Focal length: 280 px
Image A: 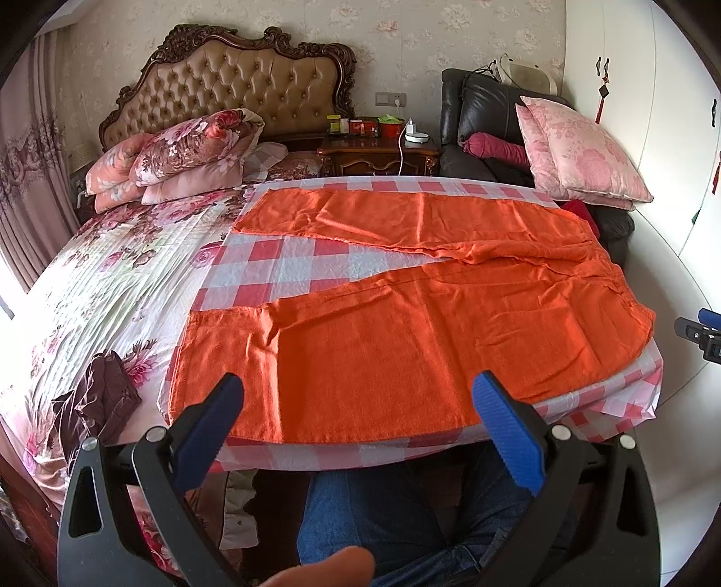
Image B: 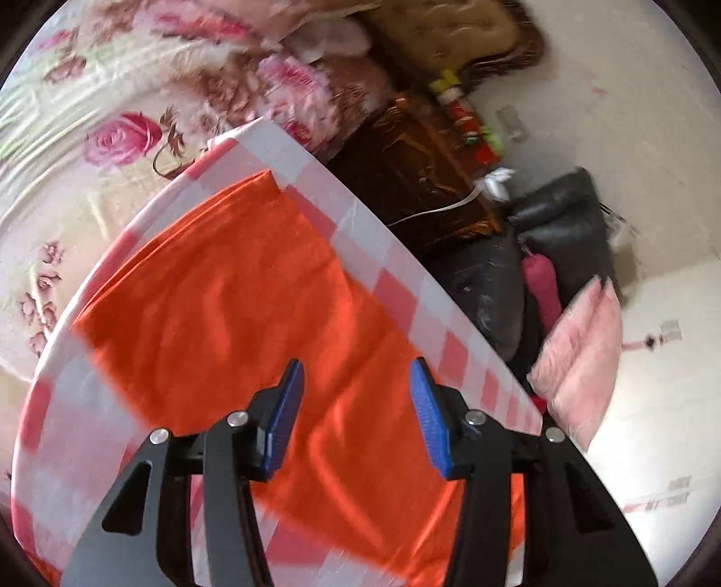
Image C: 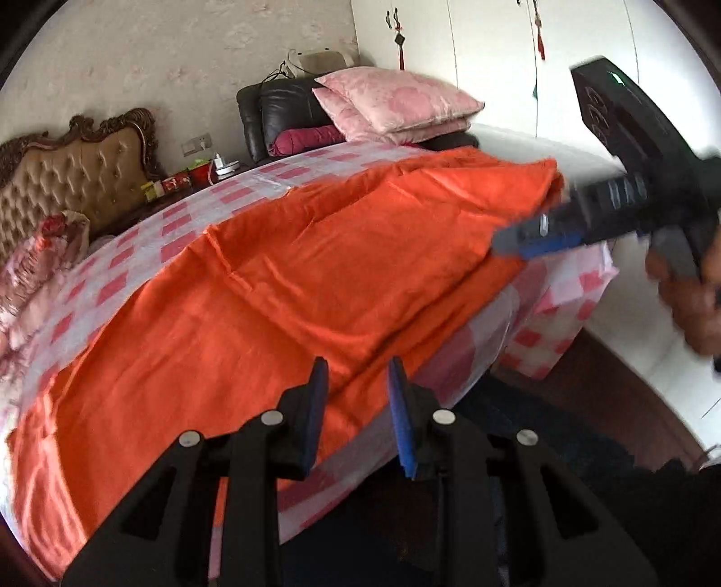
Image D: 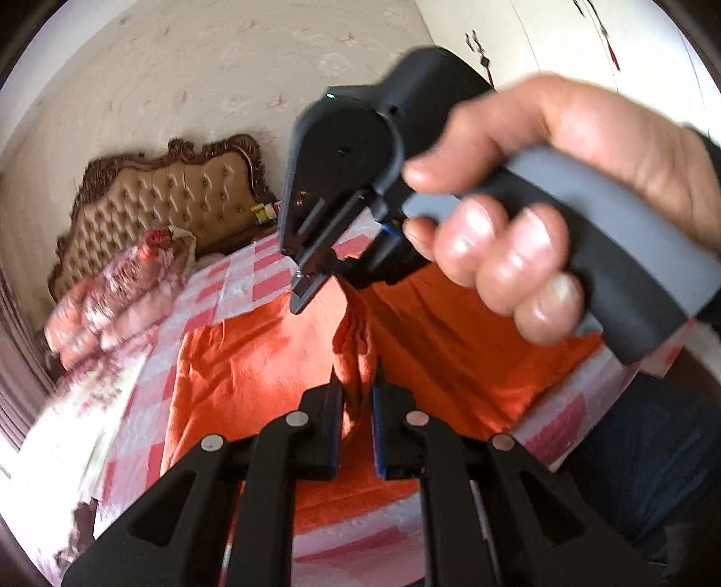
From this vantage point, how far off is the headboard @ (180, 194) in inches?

51.2 inches

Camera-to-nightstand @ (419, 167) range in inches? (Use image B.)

31.9 inches

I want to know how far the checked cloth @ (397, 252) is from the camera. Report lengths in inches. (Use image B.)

11.6 inches

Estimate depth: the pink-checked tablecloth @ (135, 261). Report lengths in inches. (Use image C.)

11.1 inches

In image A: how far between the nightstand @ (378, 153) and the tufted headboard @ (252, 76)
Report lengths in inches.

36.6 inches

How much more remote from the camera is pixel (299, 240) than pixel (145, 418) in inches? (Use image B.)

3.9 inches

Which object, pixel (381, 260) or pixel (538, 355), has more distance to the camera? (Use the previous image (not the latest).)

pixel (538, 355)

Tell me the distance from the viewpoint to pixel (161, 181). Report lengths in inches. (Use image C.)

41.5 inches

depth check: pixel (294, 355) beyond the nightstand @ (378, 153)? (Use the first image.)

nope

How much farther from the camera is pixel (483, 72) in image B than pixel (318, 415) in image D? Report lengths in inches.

25.7 inches

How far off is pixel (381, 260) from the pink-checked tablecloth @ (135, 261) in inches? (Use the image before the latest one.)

13.0 inches

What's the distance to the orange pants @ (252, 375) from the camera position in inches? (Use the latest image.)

7.6 inches

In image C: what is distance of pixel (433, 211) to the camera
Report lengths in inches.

9.5 inches

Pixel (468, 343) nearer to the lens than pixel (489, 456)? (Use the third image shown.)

nope

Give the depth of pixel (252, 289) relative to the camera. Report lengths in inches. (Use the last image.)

14.8 inches

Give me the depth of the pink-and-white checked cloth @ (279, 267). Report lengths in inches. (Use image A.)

16.9 inches

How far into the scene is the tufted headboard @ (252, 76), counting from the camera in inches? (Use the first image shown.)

45.1 inches

